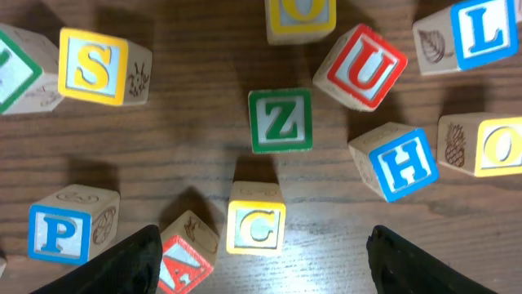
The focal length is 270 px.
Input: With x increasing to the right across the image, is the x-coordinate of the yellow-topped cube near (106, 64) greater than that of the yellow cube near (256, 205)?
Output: no
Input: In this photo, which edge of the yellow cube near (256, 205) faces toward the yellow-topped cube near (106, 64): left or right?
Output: left
